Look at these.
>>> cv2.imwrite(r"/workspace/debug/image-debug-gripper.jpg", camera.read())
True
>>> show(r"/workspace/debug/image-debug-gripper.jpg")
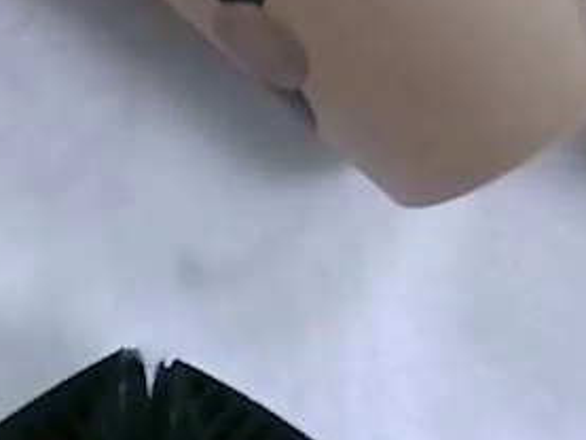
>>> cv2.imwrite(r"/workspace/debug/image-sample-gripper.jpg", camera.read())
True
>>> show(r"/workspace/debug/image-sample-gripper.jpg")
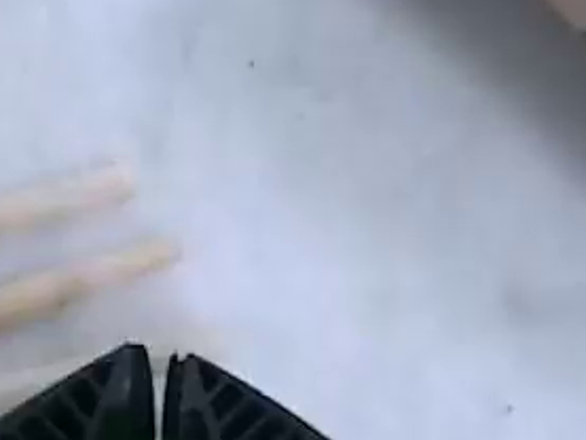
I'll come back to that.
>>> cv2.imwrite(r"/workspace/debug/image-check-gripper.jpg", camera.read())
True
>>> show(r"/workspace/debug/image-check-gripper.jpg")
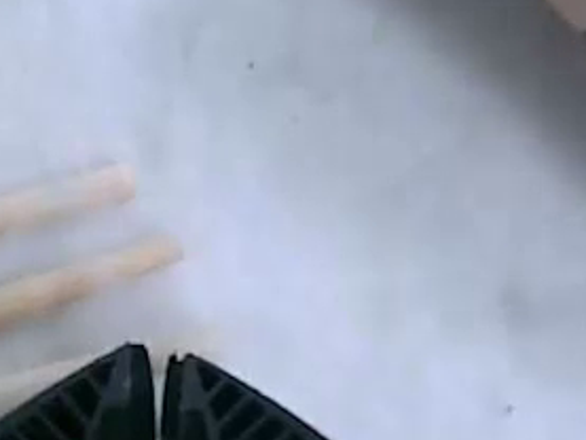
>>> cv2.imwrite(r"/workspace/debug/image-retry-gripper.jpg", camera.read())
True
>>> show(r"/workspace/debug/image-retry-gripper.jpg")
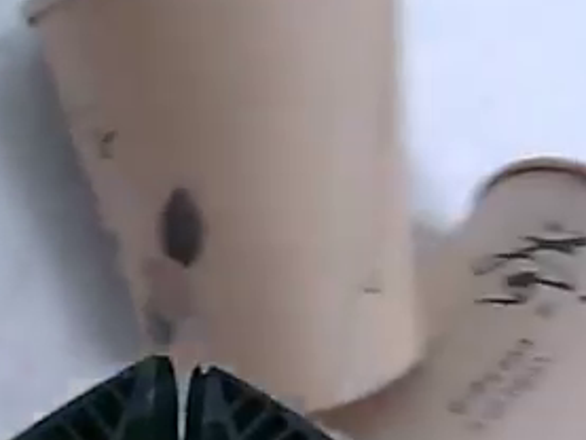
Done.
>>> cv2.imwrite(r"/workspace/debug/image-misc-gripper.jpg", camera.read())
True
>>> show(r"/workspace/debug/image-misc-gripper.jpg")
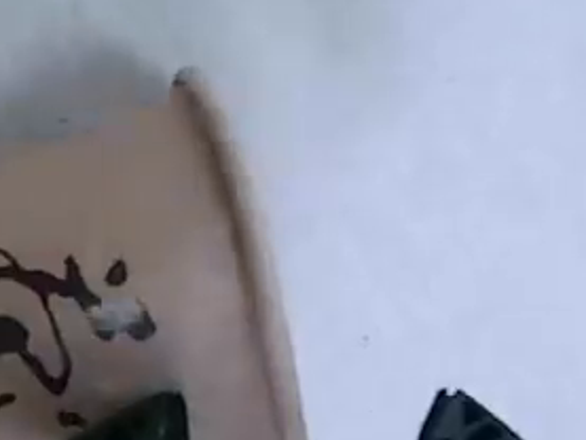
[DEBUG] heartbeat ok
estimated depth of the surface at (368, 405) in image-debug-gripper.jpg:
15.1 centimetres
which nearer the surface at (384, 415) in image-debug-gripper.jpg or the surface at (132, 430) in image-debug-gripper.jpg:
The surface at (132, 430) in image-debug-gripper.jpg
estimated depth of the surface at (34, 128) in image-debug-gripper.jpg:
14.3 centimetres
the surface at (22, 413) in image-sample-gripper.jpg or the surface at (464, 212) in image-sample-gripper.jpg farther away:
The surface at (464, 212) in image-sample-gripper.jpg
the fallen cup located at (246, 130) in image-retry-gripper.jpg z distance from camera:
16.8 centimetres
